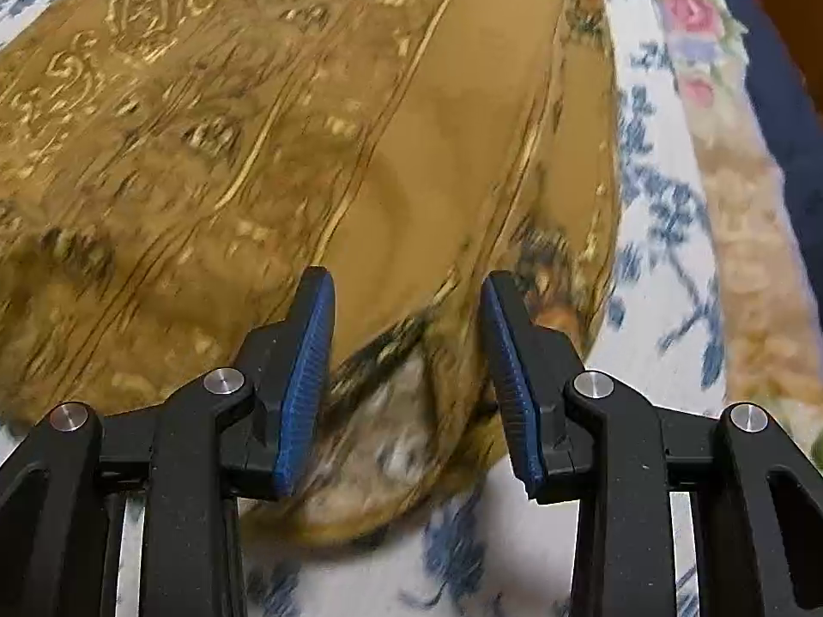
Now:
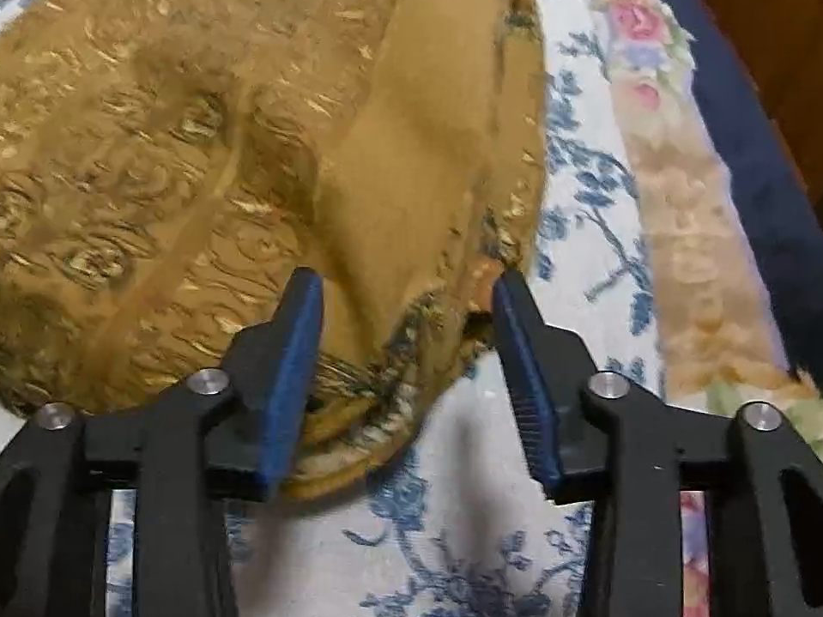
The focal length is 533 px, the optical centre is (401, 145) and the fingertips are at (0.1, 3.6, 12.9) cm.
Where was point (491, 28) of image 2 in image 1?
[548, 22]
